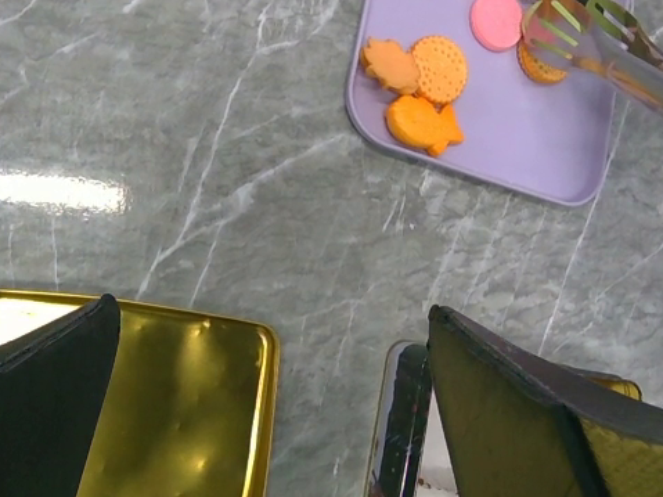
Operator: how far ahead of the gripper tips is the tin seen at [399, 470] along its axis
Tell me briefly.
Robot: 0.024 m along the approach axis.
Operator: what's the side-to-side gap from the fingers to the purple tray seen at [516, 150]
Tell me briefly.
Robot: Something like 0.172 m to the right.
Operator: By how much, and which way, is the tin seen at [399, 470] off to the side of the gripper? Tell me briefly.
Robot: I'd say 0.070 m to the right.
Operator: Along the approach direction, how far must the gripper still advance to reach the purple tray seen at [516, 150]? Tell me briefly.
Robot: Approx. 0.238 m.
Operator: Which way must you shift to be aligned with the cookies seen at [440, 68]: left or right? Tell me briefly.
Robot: Right, that's it.
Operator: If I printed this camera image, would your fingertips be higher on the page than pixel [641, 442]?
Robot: Yes.
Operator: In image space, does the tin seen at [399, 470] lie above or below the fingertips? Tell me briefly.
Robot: The tin seen at [399, 470] appears below the fingertips in the photo.
